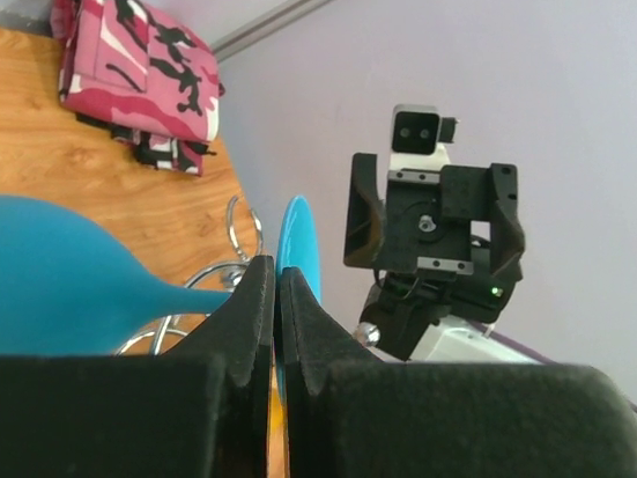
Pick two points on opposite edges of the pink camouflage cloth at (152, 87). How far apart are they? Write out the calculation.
Physical span ≈ 23.3 cm
Edges: (55, 38), (217, 120)
Apparent span = sqrt((217 - 55)^2 + (120 - 38)^2) = 182 px
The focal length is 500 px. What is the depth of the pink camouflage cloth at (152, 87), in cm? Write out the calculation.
Distance from the camera = focal length * physical span / apparent span = 500 * 23.3 / 182 = 64.0 cm
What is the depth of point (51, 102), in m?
0.557
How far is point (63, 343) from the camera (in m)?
0.162
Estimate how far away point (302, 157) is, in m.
0.918
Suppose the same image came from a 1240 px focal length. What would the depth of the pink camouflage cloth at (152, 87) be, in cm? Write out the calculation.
Distance from the camera = focal length * physical span / apparent span = 1240 * 23.3 / 182 = 158.7 cm
